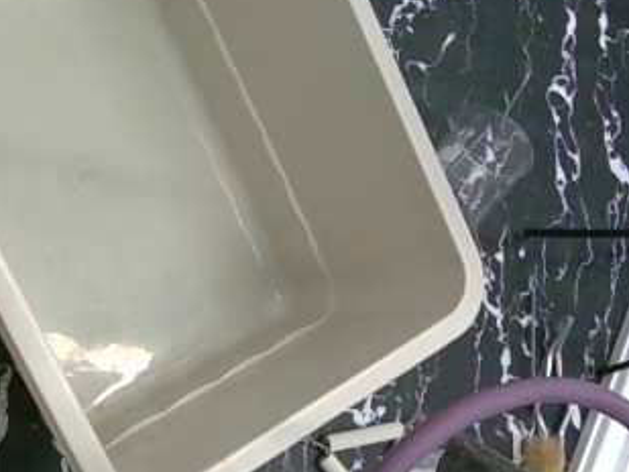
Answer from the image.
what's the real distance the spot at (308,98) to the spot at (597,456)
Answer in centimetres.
~35.0 centimetres.
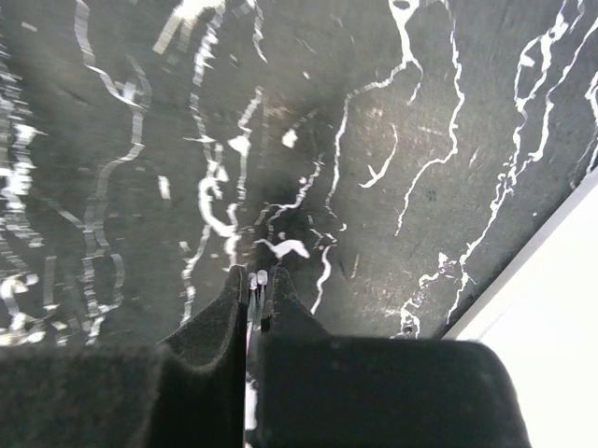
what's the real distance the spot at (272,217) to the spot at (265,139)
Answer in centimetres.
~3.4 centimetres.
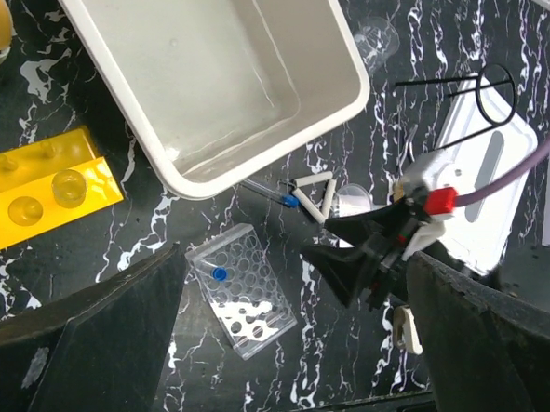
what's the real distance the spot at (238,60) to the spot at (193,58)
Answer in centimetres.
~5.3 centimetres.
